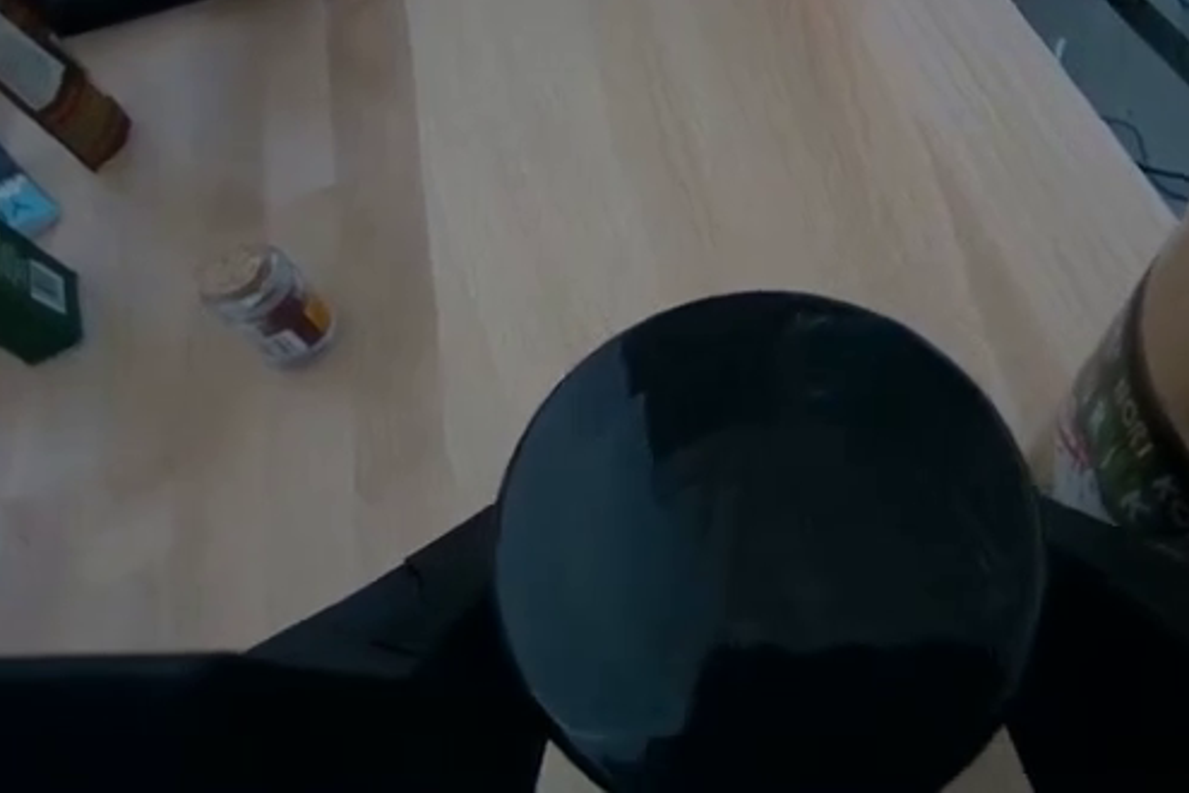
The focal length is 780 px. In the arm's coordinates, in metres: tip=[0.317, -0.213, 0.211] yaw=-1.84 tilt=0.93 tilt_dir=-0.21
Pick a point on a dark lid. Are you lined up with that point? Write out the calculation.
Dark lid: pixel (769, 539)
Spot straight below the gripper: (767, 492)
Offset right in the picture ≈ 0.000 m
Offset up in the picture ≈ -0.019 m
Picture right, in the arm's axes = (cos(yaw), sin(yaw)) = (cos(-1.84), sin(-1.84)) = (-0.266, -0.964)
Picture up, in the arm's axes = (-sin(yaw), cos(yaw)) = (0.964, -0.266)
Move = offset right * picture right + offset up * picture up = 0.000 * (-0.266, -0.964) + (-0.019) * (0.964, -0.266) = (-0.018, 0.005) m
Target = tip + move = (0.317, -0.213) + (-0.018, 0.005) = (0.299, -0.208) m
Distance to move = sqrt((-0.018)^2 + 0.005^2) = 0.019 m
Lined up (within 0.02 m)? 0.019 < 0.02, so yes
